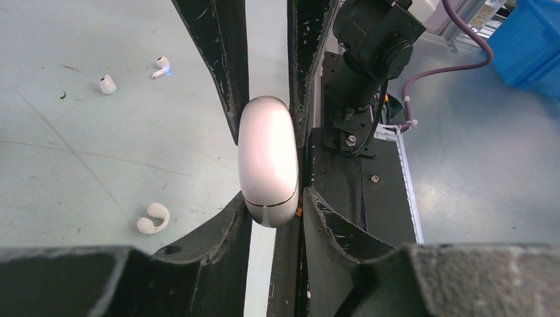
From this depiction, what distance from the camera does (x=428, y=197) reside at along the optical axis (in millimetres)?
344

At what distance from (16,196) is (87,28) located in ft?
0.821

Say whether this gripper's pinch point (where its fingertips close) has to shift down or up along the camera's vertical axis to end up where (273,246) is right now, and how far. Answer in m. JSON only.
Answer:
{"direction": "down", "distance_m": 0.064}

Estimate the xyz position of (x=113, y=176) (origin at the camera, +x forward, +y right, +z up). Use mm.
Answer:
(269, -161, -17)

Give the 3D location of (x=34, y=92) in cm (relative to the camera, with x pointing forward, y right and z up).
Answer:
(30.1, -26.5, 7.2)

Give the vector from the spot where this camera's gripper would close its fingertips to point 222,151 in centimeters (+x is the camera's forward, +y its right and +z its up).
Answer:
(16.6, -6.3, 2.6)

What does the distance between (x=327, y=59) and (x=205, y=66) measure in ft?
0.622

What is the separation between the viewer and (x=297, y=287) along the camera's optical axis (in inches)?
9.99

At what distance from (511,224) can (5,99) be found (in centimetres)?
58.9

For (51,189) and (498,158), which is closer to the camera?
(51,189)

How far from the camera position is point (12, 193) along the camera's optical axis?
0.240m

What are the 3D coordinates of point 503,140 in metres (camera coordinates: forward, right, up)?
(0.449, 0.354, 0.029)

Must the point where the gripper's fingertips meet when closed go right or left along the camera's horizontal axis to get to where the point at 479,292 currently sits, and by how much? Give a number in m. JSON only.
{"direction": "right", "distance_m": 0.024}

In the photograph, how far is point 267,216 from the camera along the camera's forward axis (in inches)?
4.23

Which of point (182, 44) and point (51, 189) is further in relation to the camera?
point (182, 44)

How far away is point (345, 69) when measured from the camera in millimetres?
354

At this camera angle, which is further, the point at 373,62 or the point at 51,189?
the point at 373,62

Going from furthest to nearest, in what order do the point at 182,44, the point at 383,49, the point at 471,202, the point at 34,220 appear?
the point at 182,44
the point at 471,202
the point at 383,49
the point at 34,220

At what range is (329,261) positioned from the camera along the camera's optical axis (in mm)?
60

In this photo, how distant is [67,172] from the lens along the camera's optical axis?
0.261 metres

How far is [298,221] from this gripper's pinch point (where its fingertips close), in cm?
15.4

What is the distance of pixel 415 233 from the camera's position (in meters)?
0.308

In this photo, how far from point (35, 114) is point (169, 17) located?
0.776 feet

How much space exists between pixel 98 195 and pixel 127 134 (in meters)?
0.073

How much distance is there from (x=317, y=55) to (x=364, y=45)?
0.224 meters

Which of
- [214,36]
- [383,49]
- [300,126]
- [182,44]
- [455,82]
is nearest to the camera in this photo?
[214,36]

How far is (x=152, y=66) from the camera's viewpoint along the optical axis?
364 millimetres
